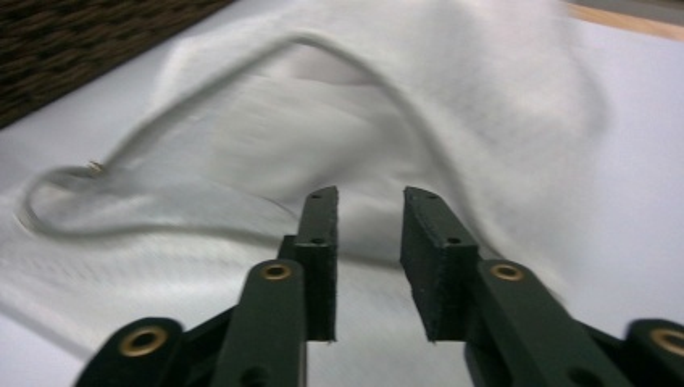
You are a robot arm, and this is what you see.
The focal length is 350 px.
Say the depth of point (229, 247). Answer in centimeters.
16.7cm.
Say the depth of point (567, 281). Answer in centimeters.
16.2cm.
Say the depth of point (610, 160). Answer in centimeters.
21.4cm.
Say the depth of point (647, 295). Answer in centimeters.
15.8cm.
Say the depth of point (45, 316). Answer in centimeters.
14.7cm.
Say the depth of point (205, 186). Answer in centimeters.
18.3cm.
